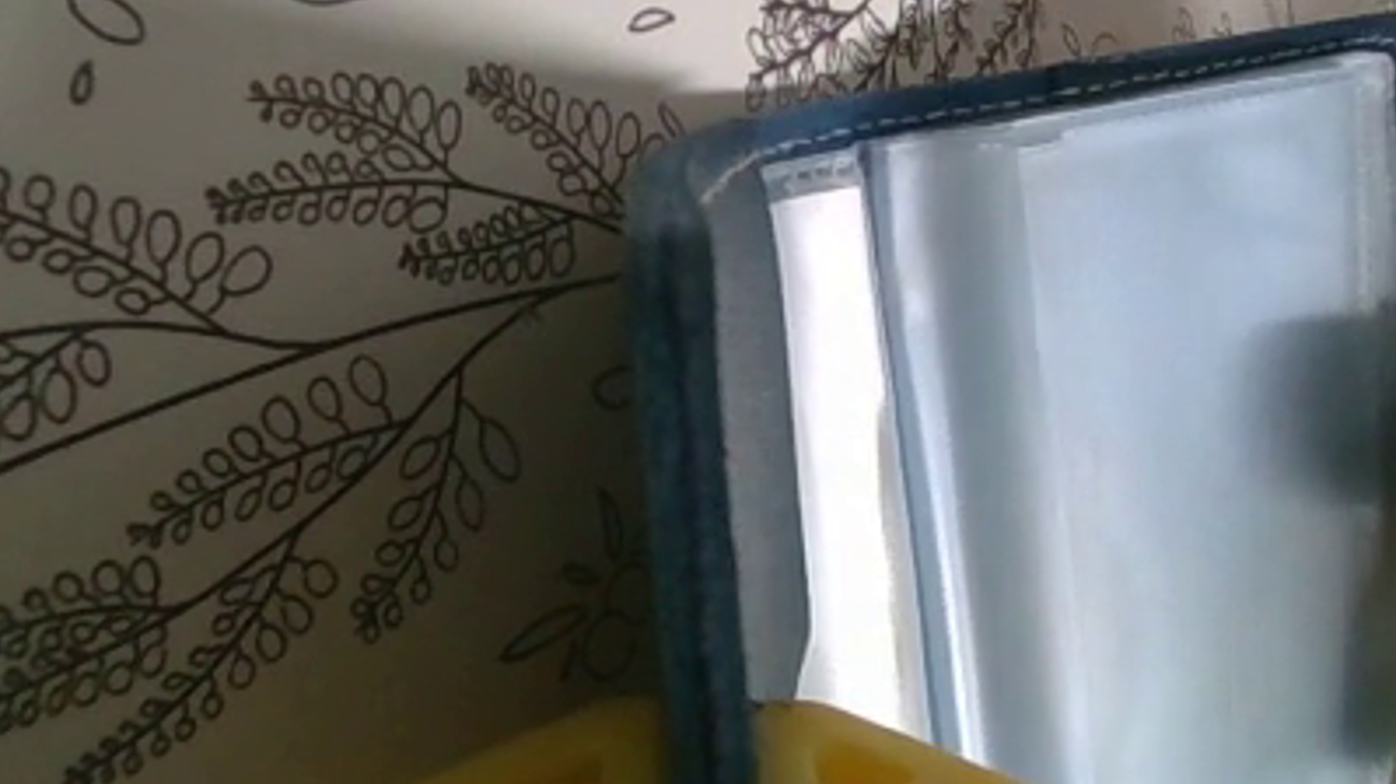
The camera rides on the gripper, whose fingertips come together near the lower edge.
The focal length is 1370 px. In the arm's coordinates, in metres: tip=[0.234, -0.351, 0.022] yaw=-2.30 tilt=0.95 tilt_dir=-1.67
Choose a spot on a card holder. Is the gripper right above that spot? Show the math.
Card holder: pixel (1072, 442)
Going straight down, the gripper lands at: (618, 743)
Error right in the image ≈ 0.044 m
Error up in the image ≈ 0.019 m
Image right, in the arm's axes = (cos(yaw), sin(yaw)) = (cos(-2.30), sin(-2.30)) = (-0.666, -0.746)
Image up, in the arm's axes = (-sin(yaw), cos(yaw)) = (0.746, -0.666)
Move = error right * image right + error up * image up = 0.044 * (-0.666, -0.746) + 0.019 * (0.746, -0.666) = (-0.015, -0.045) m
New position = tip + move = (0.234, -0.351) + (-0.015, -0.045) = (0.219, -0.396) m
Length of the move = sqrt((-0.015)^2 + (-0.045)^2) = 0.047 m
Lined up (within 0.02 m)? 0.047 >= 0.02, so no
